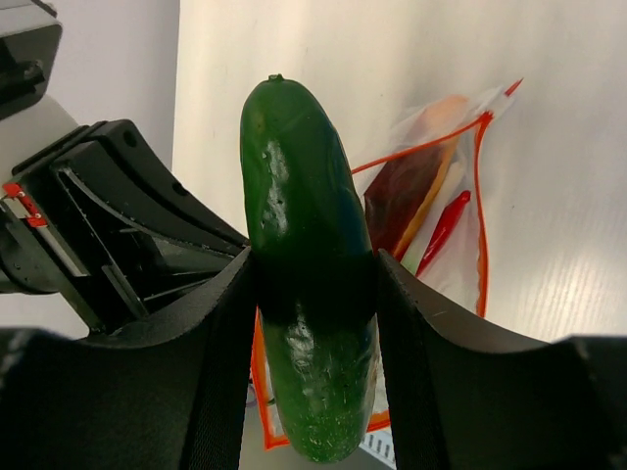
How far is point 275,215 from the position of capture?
0.12 meters

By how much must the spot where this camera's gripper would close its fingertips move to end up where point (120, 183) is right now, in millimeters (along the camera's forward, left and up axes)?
(22, 87, 33)

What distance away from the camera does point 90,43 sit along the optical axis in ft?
2.02

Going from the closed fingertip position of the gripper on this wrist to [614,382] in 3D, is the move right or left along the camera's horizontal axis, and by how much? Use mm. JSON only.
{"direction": "right", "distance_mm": 25}

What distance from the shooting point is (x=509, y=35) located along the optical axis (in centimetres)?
35.5

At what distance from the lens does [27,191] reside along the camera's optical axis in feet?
0.49

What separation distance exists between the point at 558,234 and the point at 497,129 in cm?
11.4

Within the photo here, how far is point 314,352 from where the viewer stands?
0.13m

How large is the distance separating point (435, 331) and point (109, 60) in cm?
73.4

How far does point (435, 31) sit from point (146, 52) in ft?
1.73

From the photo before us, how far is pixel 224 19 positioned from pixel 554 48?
494 mm

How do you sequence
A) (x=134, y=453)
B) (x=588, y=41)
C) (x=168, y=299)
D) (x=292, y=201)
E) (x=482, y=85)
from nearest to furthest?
1. (x=134, y=453)
2. (x=292, y=201)
3. (x=168, y=299)
4. (x=588, y=41)
5. (x=482, y=85)

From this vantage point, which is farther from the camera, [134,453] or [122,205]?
[122,205]

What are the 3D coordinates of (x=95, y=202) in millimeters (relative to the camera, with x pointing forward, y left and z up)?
(168, 98, 7)

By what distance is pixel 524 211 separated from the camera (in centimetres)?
35.0

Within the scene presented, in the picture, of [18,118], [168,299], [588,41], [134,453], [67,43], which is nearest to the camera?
[134,453]

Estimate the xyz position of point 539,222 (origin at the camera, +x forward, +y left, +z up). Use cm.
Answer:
(34.2, -20.9, -0.5)

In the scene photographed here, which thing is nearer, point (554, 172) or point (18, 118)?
point (18, 118)

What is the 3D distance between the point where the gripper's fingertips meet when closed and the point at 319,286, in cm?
2.4

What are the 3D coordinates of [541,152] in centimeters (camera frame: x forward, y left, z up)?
(34.1, -20.9, 6.0)

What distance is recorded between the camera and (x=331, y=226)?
123mm

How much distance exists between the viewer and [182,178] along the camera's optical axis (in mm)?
700

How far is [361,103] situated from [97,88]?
0.46m

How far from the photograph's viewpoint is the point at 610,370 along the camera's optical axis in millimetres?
29

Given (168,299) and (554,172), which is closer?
(168,299)

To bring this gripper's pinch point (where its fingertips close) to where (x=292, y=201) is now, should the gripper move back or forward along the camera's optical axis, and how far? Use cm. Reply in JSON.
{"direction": "back", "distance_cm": 2.9}

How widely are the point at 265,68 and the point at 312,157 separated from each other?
48.9cm
